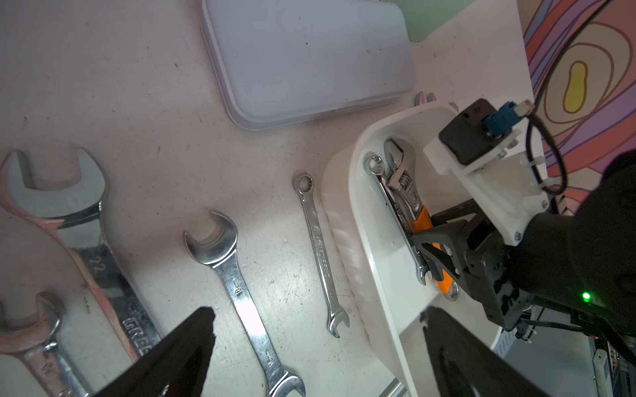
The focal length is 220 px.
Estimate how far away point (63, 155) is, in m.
0.131
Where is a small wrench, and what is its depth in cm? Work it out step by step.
Pixel: (303, 181)
Edge pixels: (302, 173), (338, 323)
Apparent size = sqrt((338 - 302)**2 + (323 - 173)**2) = 154 px
True size ~ 13.9 cm
Distance = focal length * true size / apparent size = 220 * 13.9 / 154 = 19.9 cm
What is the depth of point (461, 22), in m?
0.332
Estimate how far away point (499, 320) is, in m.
0.167
